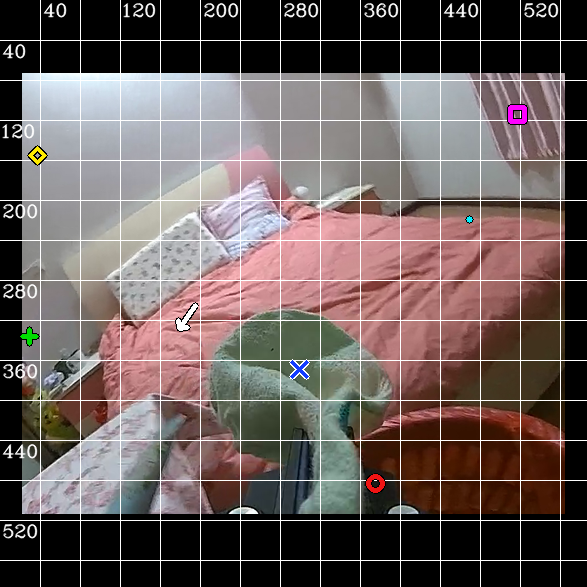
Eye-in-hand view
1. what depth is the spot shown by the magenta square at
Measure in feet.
Roughly 6.1 ft.
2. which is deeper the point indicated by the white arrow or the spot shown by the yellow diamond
The spot shown by the yellow diamond.
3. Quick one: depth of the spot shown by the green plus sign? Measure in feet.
Roughly 6.7 ft.
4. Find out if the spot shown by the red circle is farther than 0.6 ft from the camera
Nope.
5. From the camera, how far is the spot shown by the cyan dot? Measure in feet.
Roughly 4.0 ft.
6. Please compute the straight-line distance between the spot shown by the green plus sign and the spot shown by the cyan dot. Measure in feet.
Roughly 8.0 ft.
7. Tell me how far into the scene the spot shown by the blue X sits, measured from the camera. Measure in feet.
Roughly 0.4 ft.
